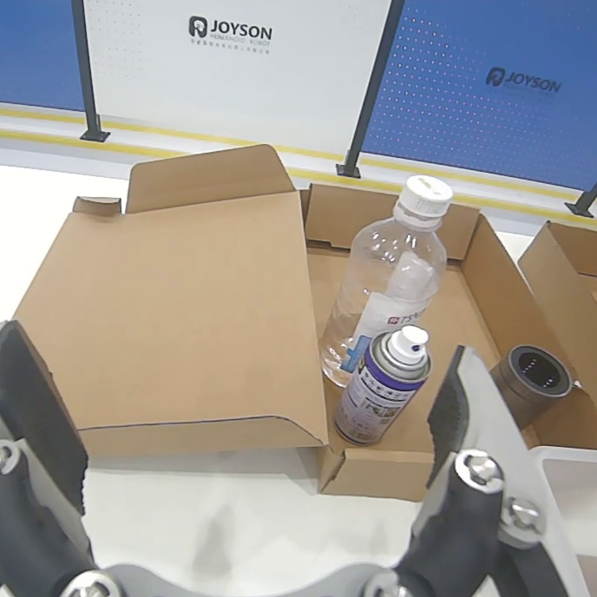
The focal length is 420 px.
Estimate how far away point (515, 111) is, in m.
2.083
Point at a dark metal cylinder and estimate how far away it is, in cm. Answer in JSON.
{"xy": [536, 371], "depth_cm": 32.4}
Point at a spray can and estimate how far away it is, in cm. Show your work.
Pixel: (385, 389)
Edge pixels: (357, 366), (410, 400)
Span in pixels = √((410 − 357)² + (400 − 366)²) = 63 px
Actual span ≈ 4.1 cm
Depth = focal length × actual span / span in pixels = 420 × 4.1 / 63 = 27.3 cm
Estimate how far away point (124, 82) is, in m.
2.138
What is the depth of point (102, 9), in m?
1.902
